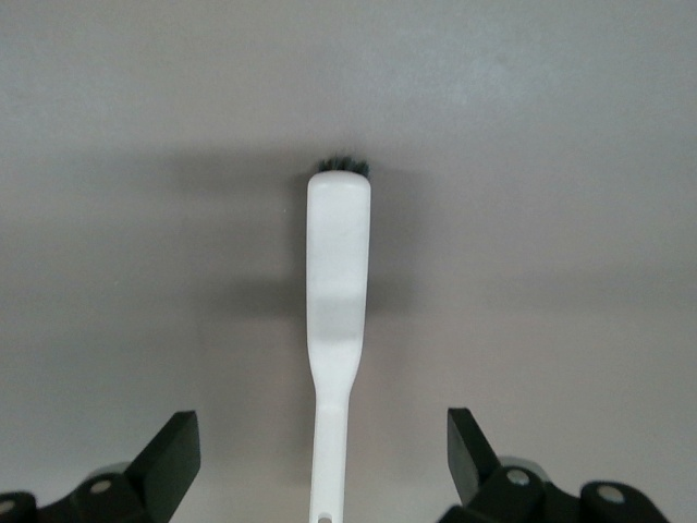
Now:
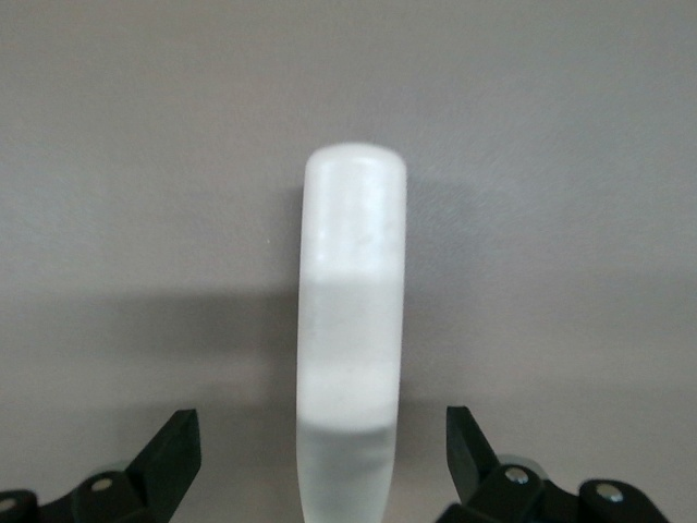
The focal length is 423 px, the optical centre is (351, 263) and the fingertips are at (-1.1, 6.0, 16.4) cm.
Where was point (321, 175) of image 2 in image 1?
[318, 197]
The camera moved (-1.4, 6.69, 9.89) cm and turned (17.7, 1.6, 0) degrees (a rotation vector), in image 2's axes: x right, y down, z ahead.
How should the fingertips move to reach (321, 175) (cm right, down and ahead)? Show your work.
Same point in image 1: (318, 197)
Lens distortion: small
Without the rotation = (318, 197) rotated by (-17.7, -1.6, 0) degrees = (306, 329)
Disparity in y = 329 - 175 = 154 px
Pixels from centre = 329 - 263 = 66 px
Depth = (focal length * move down - pixels from centre * move ahead) / disparity = (423 * 6.69 - 66 * 9.89) / 154 = (2829.87 - 652.74) / 154 = 2177.13 / 154 = 14.1 cm
Right of the camera = (x - centre x) * depth / focal length = (321 - 351) * 14.1 / 423 = -1.0 cm
Down from the camera = (y - centre y) * depth / focal length = (175 - 263) * 14.1 / 423 = -2.9 cm
From the fingertips = (right, down, depth) - fingertips = (-1.0, -2.9, 14.1) - (-1.1, 6.0, 16.4) = (0.1, -8.9, -2.3) cm
Between the fingers? no
